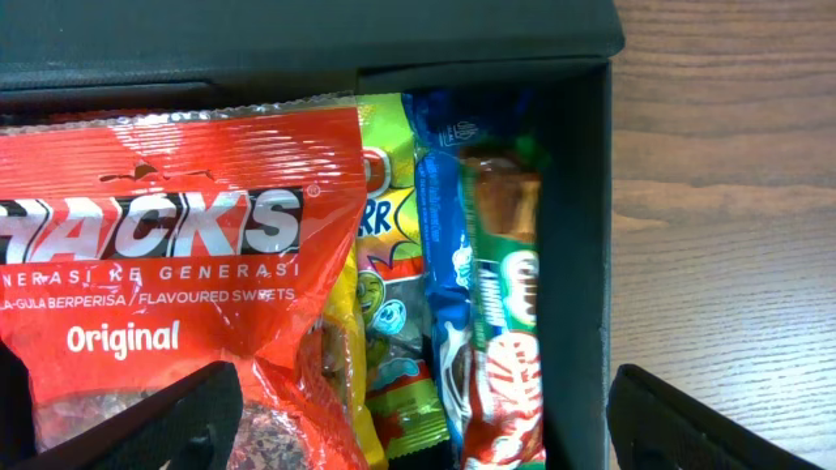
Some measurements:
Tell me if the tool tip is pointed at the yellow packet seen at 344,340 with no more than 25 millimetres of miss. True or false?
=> false
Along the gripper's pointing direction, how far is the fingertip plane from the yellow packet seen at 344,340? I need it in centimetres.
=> About 6 centimetres, forward only.
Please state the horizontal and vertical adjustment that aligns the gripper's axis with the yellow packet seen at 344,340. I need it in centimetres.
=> Go 3 centimetres left and 3 centimetres down.
